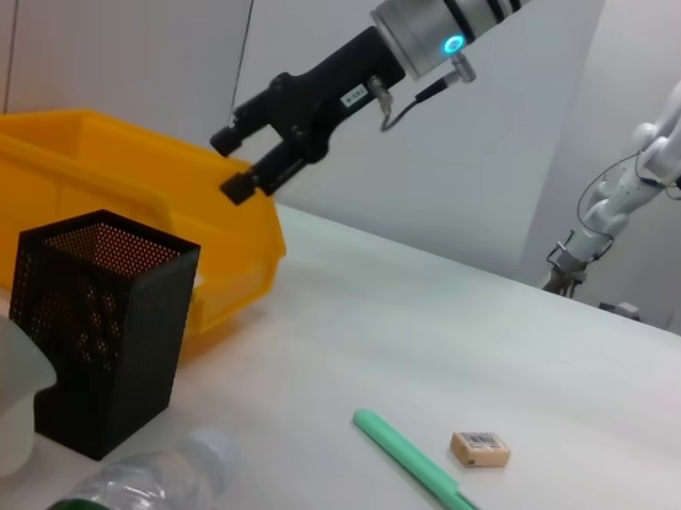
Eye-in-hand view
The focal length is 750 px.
Pushing the eraser rightward: does that bring it nearer the image centre? Return JSON. Answer: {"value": "no"}
For the longest reach from an image edge to the eraser, should the arm enter from the right or left edge? Return JSON. Answer: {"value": "left"}
